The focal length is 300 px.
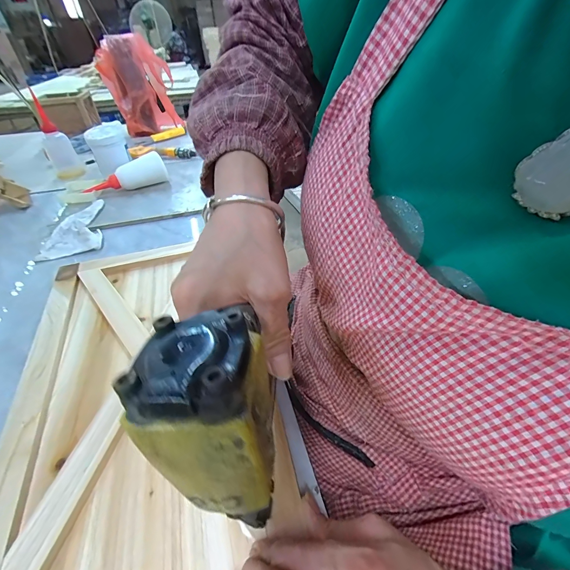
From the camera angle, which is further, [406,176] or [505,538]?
[505,538]

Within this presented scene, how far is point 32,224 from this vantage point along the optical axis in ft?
1.91

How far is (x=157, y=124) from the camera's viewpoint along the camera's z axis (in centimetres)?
106.1

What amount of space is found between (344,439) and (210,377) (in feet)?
0.70

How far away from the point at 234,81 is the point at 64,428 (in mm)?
315

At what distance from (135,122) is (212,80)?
0.94 meters

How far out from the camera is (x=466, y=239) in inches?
5.40

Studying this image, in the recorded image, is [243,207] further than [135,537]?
No

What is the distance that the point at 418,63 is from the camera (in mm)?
145

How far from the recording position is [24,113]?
1571 millimetres

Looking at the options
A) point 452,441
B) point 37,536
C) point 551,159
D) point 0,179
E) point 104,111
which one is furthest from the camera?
point 104,111

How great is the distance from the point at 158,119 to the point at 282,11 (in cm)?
100.4

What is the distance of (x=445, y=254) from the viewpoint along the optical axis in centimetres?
14.2

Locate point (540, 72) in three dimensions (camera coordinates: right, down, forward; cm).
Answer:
(9.7, -8.1, 11.5)

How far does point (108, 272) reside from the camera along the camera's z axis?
435 millimetres

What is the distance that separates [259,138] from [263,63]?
0.07m

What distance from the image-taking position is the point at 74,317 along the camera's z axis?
0.36 metres

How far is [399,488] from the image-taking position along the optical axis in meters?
0.24

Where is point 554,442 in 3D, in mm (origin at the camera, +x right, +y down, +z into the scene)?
(100, 58, 112)

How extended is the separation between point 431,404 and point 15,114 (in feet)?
7.33

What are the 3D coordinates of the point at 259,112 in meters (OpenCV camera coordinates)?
(-0.017, -0.115, 0.201)

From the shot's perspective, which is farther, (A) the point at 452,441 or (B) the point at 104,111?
(B) the point at 104,111

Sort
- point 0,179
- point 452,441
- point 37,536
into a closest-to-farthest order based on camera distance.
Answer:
point 452,441 < point 37,536 < point 0,179
